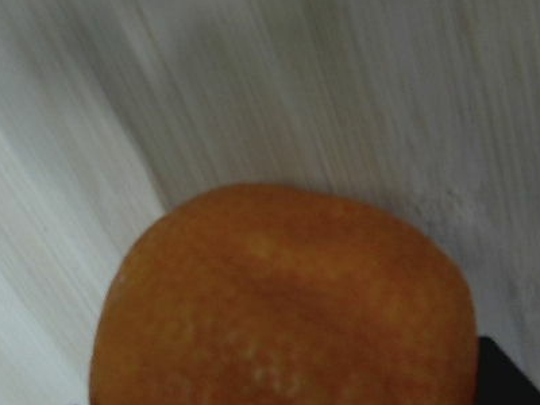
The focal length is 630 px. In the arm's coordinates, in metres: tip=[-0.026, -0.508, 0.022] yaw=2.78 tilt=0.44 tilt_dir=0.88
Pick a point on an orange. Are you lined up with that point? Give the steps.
Orange: at (278, 319)
Spot straight below the gripper: (264, 307)
Gap right in the picture ≈ 0.005 m
Gap up in the picture ≈ 0.044 m
Picture right, in the arm's axes = (cos(yaw), sin(yaw)) = (cos(2.78), sin(2.78)) = (-0.935, 0.354)
Picture up, in the arm's axes = (-sin(yaw), cos(yaw)) = (-0.354, -0.935)
Move = gap right × picture right + gap up × picture up = 0.005 × (-0.935, 0.354) + 0.044 × (-0.354, -0.935) = (-0.020, -0.039) m
Goal = tip + move = (-0.026, -0.508) + (-0.020, -0.039) = (-0.046, -0.547) m
Length of the move = √((-0.020)² + (-0.039)²) = 0.044 m
Lined up (within 0.02 m)? 0.044 ≥ 0.02, so no
